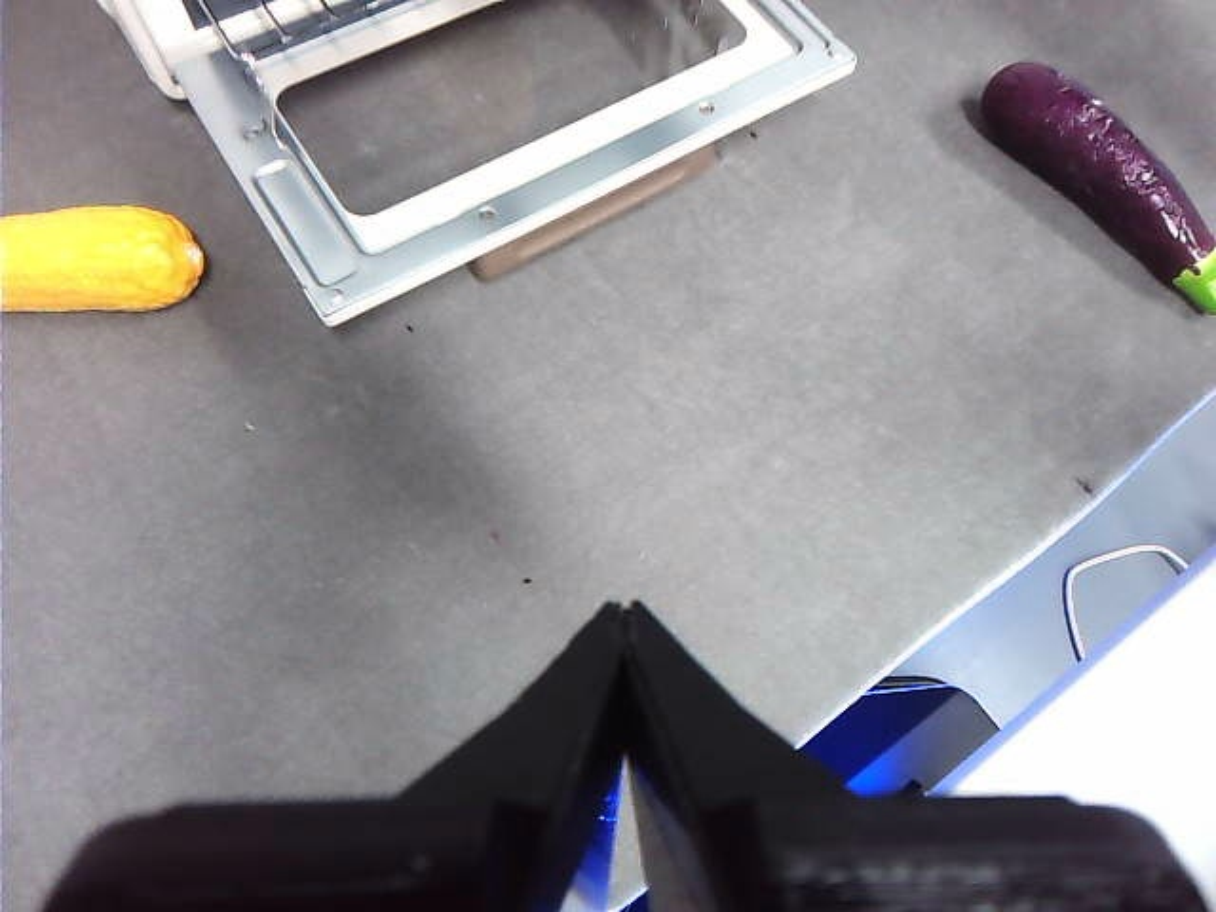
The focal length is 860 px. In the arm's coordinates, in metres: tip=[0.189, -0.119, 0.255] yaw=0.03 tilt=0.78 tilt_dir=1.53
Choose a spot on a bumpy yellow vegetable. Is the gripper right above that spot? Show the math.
Bumpy yellow vegetable: pixel (86, 257)
Spot straight below the gripper: (590, 780)
Error right in the image ≈ -0.216 m
Error up in the image ≈ 0.207 m
Image right, in the arm's axes = (cos(yaw), sin(yaw)) = (cos(0.03), sin(0.03)) = (1.000, 0.030)
Image up, in the arm's axes = (-sin(yaw), cos(yaw)) = (-0.030, 1.000)
Move = error right × image right + error up × image up = -0.216 × (1.000, 0.030) + 0.207 × (-0.030, 1.000) = (-0.222, 0.201) m
New position = tip + move = (0.189, -0.119) + (-0.222, 0.201) = (-0.033, 0.082) m
Distance to move = √((-0.222)² + 0.201²) = 0.299 m
Lined up (within 0.02 m)? 0.299 ≥ 0.02, so no
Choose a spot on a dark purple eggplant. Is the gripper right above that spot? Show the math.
Dark purple eggplant: pixel (1045, 118)
Spot straight below the gripper: (590, 780)
Error right in the image ≈ 0.234 m
Error up in the image ≈ 0.319 m
Image right, in the arm's axes = (cos(yaw), sin(yaw)) = (cos(0.03), sin(0.03)) = (1.000, 0.030)
Image up, in the arm's axes = (-sin(yaw), cos(yaw)) = (-0.030, 1.000)
Move = error right × image right + error up × image up = 0.234 × (1.000, 0.030) + 0.319 × (-0.030, 1.000) = (0.224, 0.326) m
New position = tip + move = (0.189, -0.119) + (0.224, 0.326) = (0.413, 0.207) m
Distance to move = √(0.224² + 0.326²) = 0.396 m
Lined up (within 0.02 m)? 0.396 ≥ 0.02, so no
